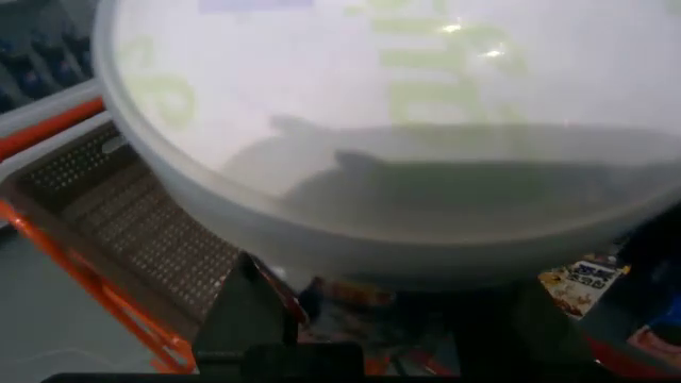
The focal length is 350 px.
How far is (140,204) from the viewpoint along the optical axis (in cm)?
57.4

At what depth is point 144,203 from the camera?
0.57 m

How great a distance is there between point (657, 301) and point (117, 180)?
38.34 inches

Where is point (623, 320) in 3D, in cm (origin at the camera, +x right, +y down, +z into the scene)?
(53.0, 22.9, 64.8)

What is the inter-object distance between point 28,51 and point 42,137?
39.21 inches

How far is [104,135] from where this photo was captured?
1.896 feet

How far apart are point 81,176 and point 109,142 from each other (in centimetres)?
7.0

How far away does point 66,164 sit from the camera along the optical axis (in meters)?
0.56

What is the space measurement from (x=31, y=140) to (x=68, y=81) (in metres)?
1.04

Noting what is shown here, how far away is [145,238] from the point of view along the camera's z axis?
1.731 feet

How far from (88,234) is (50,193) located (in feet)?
0.31

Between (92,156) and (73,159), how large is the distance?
0.02 m

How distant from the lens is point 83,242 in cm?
53.3

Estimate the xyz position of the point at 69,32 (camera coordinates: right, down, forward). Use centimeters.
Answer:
(-99.0, -61.1, 130.7)

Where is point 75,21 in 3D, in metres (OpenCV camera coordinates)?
(-0.981, -0.657, 1.321)

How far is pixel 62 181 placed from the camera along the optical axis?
0.56m

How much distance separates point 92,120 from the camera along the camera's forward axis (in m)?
0.58

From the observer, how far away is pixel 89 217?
0.56 m
